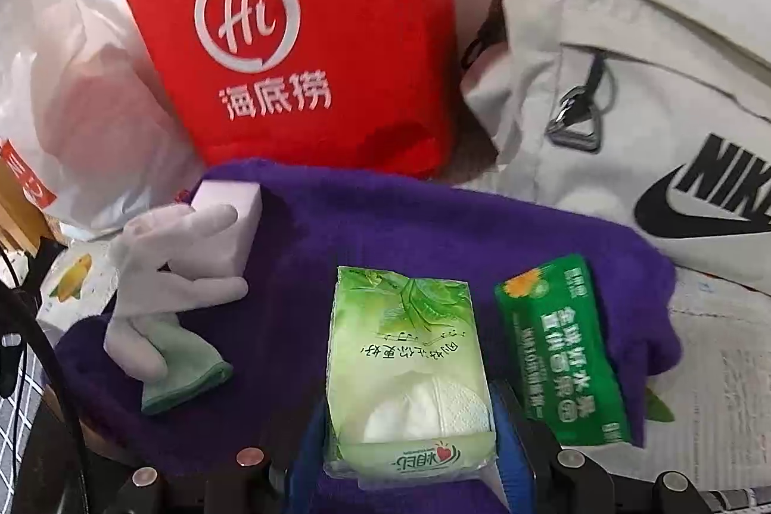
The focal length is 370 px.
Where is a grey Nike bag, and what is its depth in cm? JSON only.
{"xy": [619, 102], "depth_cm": 16.1}
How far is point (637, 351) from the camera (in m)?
0.148
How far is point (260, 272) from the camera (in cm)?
23.9
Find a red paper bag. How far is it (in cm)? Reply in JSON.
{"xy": [295, 16], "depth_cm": 16.6}
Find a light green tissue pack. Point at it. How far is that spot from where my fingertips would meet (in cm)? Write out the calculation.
Where the fingertips would meet: at (413, 395), depth ≈ 12.9 cm
Light green tissue pack: at (408, 392), depth ≈ 10.5 cm
Ahead = object depth − fingertip depth = 10.5 − 12.9 = -2.4 cm
Right of the fingertips ≈ -0.2 cm
Down from the fingertips ≈ -0.7 cm
Total distance = √(ahead² + right² + down²) = √((-2.4)² + (-0.2)² + (-0.7)²) = 2.5 cm
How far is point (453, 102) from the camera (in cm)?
25.0
